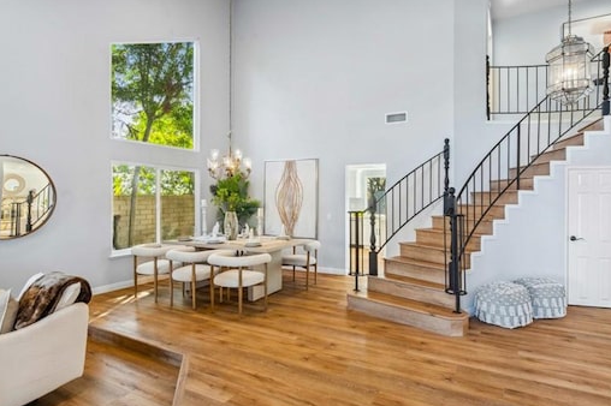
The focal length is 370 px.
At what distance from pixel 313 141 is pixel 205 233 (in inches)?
106

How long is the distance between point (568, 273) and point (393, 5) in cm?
509

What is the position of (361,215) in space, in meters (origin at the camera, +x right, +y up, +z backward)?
(0.90, -0.20, -5.82)

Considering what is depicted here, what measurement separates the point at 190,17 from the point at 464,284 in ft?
22.1

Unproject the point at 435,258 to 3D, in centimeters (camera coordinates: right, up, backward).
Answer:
(178, -76, -492)

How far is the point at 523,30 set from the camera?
7059 millimetres

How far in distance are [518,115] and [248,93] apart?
5.30m

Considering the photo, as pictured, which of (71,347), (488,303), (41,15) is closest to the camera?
(71,347)

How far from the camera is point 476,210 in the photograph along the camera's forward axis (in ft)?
17.8

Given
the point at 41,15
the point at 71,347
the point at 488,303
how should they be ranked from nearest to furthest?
the point at 71,347 → the point at 488,303 → the point at 41,15

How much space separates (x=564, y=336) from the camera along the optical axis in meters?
3.78

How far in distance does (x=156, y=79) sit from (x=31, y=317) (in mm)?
5006

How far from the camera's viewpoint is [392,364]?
10.7 feet

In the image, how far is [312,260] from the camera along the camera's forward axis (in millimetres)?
6973

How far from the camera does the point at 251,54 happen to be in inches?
312

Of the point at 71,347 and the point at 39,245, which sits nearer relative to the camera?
the point at 71,347

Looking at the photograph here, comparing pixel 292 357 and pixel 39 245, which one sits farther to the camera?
pixel 39 245

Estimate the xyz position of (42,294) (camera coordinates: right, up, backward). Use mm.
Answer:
(-2083, -729, -3094)

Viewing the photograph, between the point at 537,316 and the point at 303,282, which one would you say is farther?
the point at 303,282

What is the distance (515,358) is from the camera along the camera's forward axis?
3.31 meters

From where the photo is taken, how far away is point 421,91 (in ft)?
20.0

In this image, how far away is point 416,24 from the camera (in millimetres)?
6085

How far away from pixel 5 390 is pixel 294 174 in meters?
5.44
